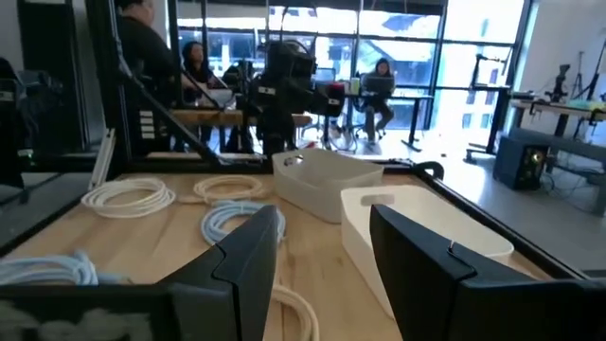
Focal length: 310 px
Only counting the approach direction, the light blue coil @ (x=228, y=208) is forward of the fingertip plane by 14.6 inches.
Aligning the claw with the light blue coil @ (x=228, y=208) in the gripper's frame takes 5.3 inches to the left and 7.6 inches down.
